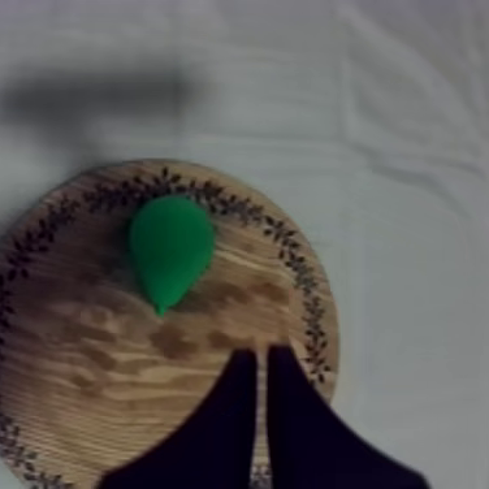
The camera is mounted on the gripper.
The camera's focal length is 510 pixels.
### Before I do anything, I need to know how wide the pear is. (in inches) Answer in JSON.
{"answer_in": 2.5}

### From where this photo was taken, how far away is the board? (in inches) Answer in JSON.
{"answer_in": 14.0}

